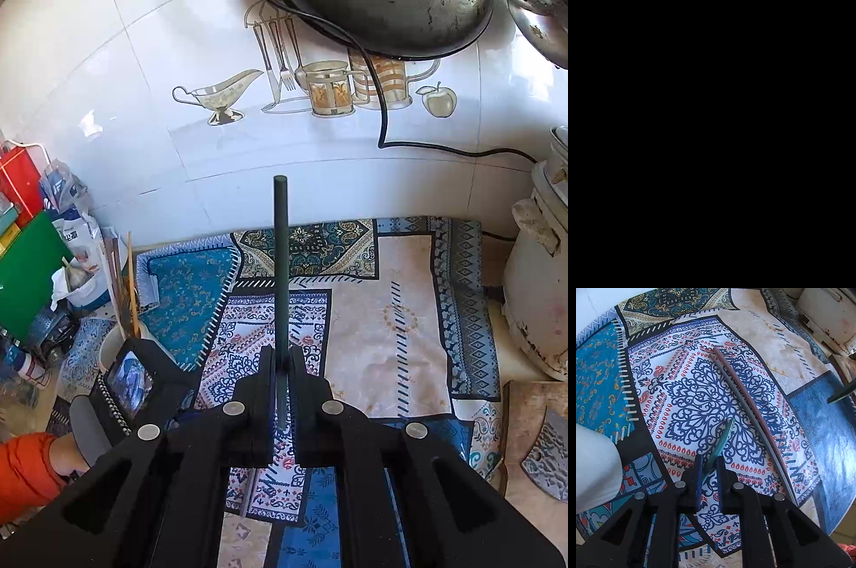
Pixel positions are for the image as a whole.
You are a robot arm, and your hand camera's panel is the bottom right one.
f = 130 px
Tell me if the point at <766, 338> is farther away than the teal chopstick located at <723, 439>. yes
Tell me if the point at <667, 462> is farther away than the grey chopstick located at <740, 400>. no
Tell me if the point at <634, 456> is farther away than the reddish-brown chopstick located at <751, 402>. no
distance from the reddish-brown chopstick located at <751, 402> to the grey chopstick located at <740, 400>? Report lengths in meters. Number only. 0.013
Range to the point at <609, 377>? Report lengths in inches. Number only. 5.3
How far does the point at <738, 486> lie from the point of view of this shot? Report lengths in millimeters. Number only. 79
